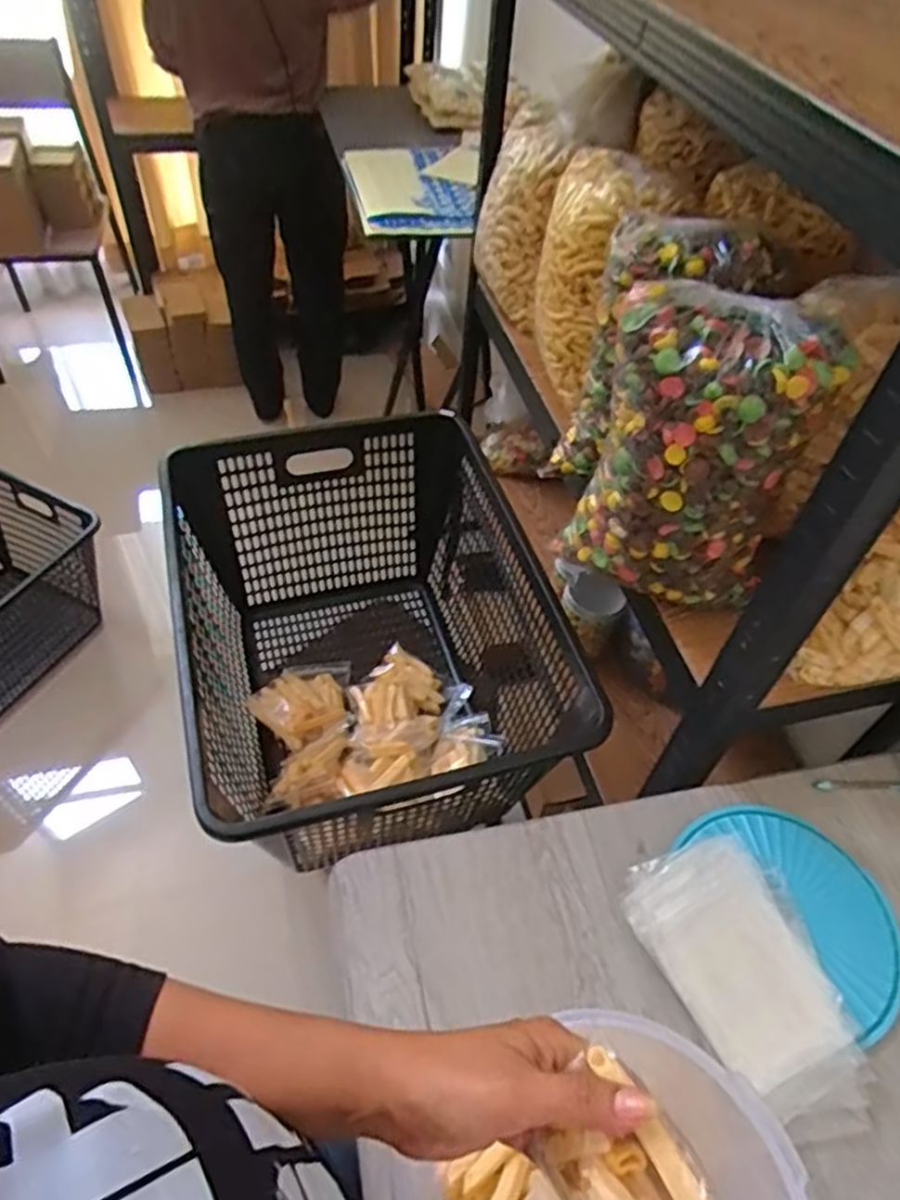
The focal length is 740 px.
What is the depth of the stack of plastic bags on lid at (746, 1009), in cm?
61.5
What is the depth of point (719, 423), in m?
0.623
